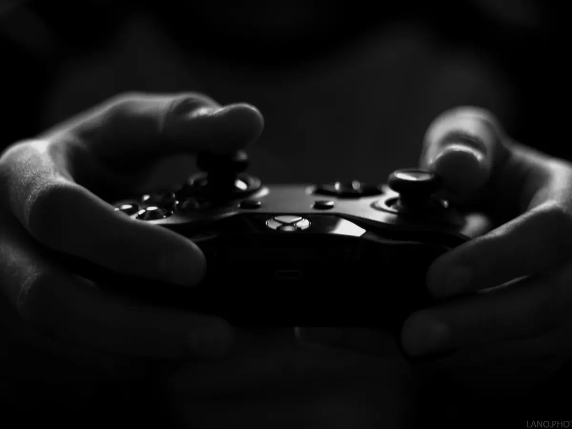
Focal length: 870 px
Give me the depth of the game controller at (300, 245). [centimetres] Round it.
30 cm

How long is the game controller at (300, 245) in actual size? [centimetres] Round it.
14 cm

